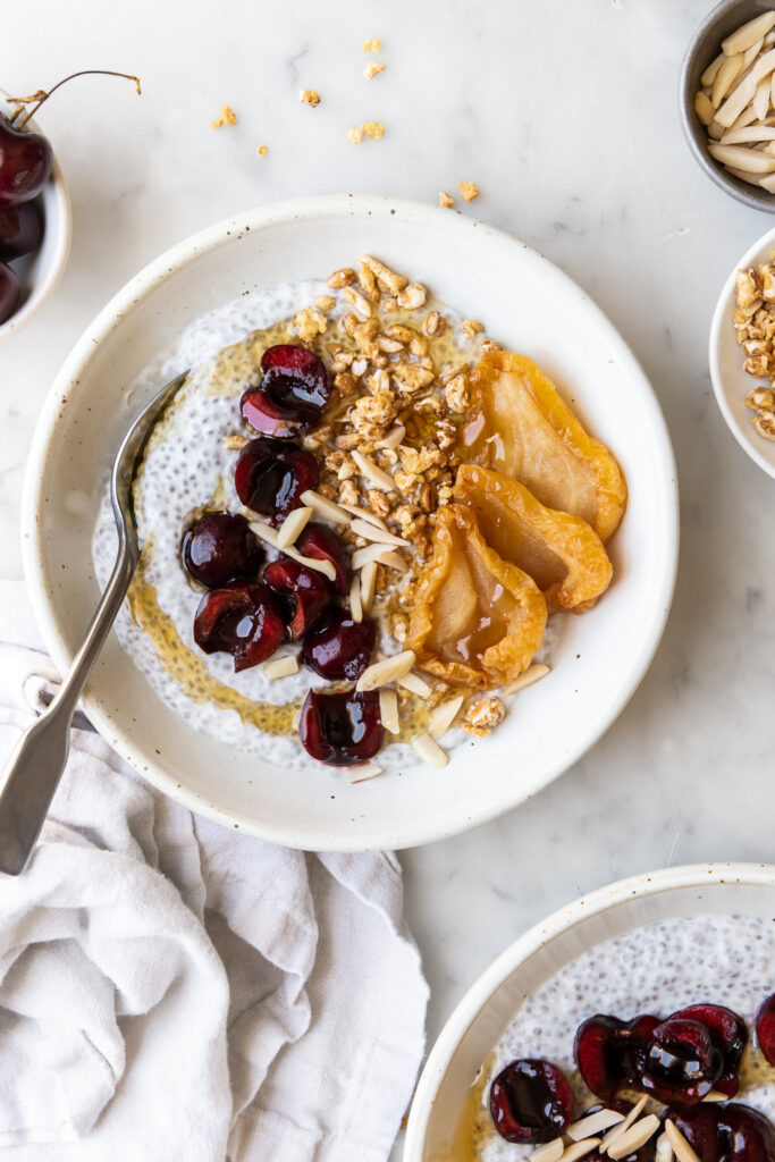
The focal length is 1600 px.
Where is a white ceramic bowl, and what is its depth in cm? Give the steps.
Position in the image: (506, 317)
Edge pixels: (233, 224), (483, 818)
Size in pixels = √((483 − 233)² + (818 − 224)²) = 644 px
True size ≈ 19.9 cm
Depth = focal length × true size / size in pixels = 1600 × 19.9 / 644 = 49.4 cm
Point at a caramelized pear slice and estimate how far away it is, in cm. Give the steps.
Position in the image: (540, 441)
Edge pixels: (476, 370), (617, 523)
Size in pixels = √((617 − 476)² + (523 − 370)²) = 208 px
True size ≈ 6.4 cm
Depth = focal length × true size / size in pixels = 1600 × 6.4 / 208 = 49.2 cm
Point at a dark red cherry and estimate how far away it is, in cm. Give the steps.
Position in the image: (723, 1038)
Edge pixels: (707, 1004), (739, 1086)
Size in pixels = √((739 − 707)² + (1086 − 1004)²) = 88 px
True size ≈ 2.8 cm
Depth = focal length × true size / size in pixels = 1600 × 2.8 / 88 = 50.9 cm
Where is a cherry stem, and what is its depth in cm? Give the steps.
Position in the image: (45, 95)
Edge pixels: (10, 117), (139, 77)
Size in pixels = √((139 − 10)² + (117 − 77)²) = 135 px
True size ≈ 4.1 cm
Depth = focal length × true size / size in pixels = 1600 × 4.1 / 135 = 48.6 cm
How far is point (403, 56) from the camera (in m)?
0.511
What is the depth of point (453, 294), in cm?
49.8
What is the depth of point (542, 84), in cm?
51.2
